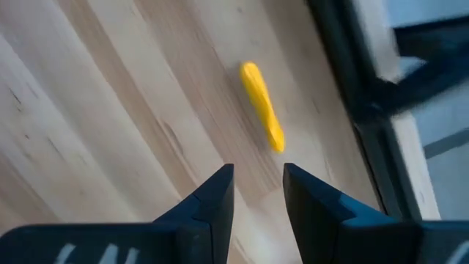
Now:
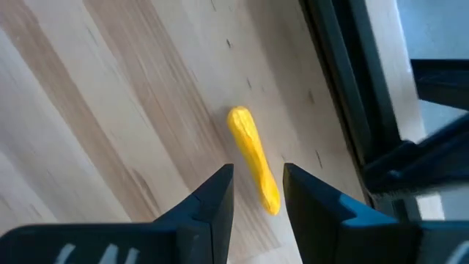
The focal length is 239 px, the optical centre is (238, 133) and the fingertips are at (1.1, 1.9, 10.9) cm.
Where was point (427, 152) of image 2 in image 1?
[401, 90]
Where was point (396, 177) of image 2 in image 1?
[376, 109]
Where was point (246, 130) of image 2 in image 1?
[255, 83]
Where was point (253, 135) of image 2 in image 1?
[261, 86]
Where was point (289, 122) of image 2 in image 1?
[290, 73]
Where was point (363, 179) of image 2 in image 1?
[352, 116]
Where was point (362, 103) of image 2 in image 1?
[350, 57]
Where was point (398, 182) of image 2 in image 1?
[377, 113]
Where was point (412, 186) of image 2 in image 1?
[389, 113]
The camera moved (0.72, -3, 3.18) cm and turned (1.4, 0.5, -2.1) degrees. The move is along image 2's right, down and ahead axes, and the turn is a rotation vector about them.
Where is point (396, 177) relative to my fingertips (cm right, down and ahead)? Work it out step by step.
Same point in image 1: (376, 109)
Lens distortion: small
Without the rotation = (376, 109) rotated by (-1.4, -0.5, 2.1) degrees = (374, 120)
Disparity in y = 120 − 177 = -57 px
Pixels from centre = 120 − 133 = -13 px
Depth = (focal length × move down − pixels from centre × move ahead) ÷ disparity = (239 × (-3) − (-13) × 3.18) ÷ (-57) = (-717 − (-41.34)) ÷ (-57) = -675.66 ÷ (-57) = 11.9 cm
Right of the camera = (x − centre x) × depth ÷ focal length = (396 − 238) × 11.9 ÷ 239 = 7.9 cm
Down from the camera = (y − centre y) × depth ÷ focal length = (177 − 133) × 11.9 ÷ 239 = 2.2 cm
Offset = (right, down, depth) − fingertips = (7.9, 2.2, 11.9) − (1.1, 1.9, 10.9) = (6.8, 0.3, 1.0) cm
Would closing now pinch that exact spot? no
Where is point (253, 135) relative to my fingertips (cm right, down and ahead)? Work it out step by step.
Same point in image 1: (261, 86)
Lens distortion: small
Without the rotation = (261, 86) rotated by (-1.4, -0.5, 2.1) degrees = (260, 93)
Disparity in y = 93 − 135 = -42 px
Pixels from centre = 93 − 133 = -40 px
Depth = (focal length × move down − pixels from centre × move ahead) ÷ disparity = (239 × (-3) − (-40) × 3.18) ÷ (-42) = (-717 − (-127.2)) ÷ (-42) = -589.8 ÷ (-42) = 14.0 cm
Right of the camera = (x − centre x) × depth ÷ focal length = (253 − 238) × 14.0 ÷ 239 = 0.9 cm
Down from the camera = (y − centre y) × depth ÷ focal length = (135 − 133) × 14.0 ÷ 239 = 0.1 cm
Offset = (right, down, depth) − fingertips = (0.9, 0.1, 14.0) − (1.1, 1.9, 10.9) = (-0.2, -1.8, 3.1) cm
Would closing now pinch that exact spot? no
